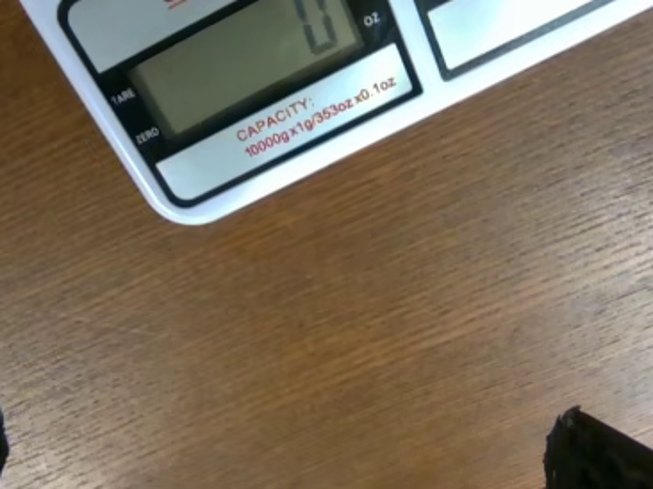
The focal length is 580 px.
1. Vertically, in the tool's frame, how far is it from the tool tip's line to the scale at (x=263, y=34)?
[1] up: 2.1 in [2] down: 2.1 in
1
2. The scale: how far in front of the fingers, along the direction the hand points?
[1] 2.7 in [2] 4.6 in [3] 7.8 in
1
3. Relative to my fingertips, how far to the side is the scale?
left: 0.2 in
